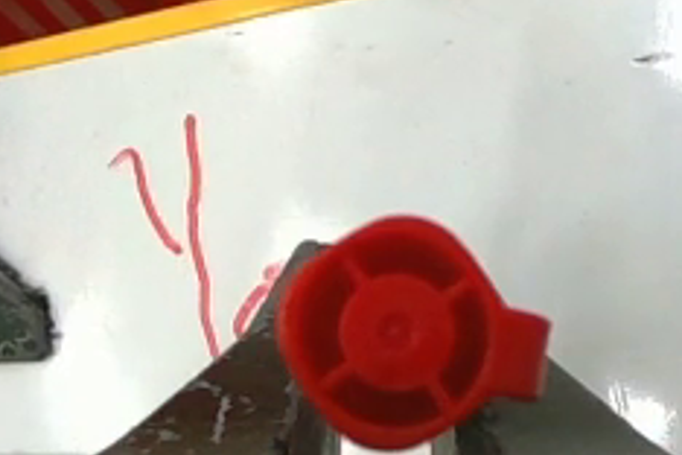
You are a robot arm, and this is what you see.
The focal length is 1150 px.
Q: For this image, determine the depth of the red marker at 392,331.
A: Roughly 8.5 cm from the viewpoint.
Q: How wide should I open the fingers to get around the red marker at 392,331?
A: That'd be about 1.6 cm.
